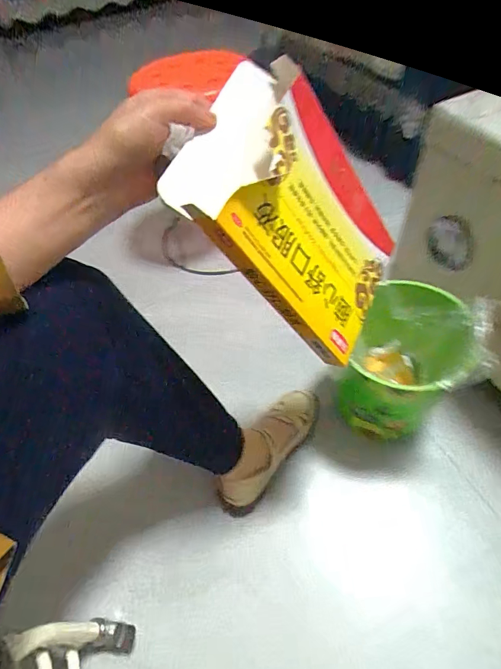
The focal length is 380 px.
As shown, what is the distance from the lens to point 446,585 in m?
0.57

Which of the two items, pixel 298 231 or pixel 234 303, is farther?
pixel 234 303

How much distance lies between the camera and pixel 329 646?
53.4 centimetres

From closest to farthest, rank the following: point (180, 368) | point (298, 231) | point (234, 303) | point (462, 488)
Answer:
point (298, 231)
point (180, 368)
point (462, 488)
point (234, 303)

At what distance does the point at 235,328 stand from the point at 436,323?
0.45 m

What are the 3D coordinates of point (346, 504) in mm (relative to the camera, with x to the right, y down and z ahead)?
(162, 288, 645)

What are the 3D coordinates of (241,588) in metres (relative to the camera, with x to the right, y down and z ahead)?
(-0.013, 0.392, 0.587)

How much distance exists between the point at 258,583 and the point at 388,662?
7.82 inches

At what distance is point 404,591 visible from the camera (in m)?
0.57

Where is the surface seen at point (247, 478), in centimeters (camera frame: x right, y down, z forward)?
(-0.5, 23.5, 62.1)

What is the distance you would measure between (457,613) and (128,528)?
524mm

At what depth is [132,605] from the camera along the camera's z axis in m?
0.58

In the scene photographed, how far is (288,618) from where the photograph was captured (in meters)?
0.56

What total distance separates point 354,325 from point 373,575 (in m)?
0.42

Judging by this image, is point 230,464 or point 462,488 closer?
point 230,464

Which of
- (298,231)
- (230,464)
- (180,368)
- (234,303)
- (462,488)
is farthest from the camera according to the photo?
(234,303)

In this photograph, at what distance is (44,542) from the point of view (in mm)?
634

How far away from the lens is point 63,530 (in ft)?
2.10

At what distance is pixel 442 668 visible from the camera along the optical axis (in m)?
0.51

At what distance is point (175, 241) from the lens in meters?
1.14

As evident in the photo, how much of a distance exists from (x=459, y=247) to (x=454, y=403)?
0.28 meters

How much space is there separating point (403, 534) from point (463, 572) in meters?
0.09

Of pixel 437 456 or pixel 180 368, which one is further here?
pixel 437 456
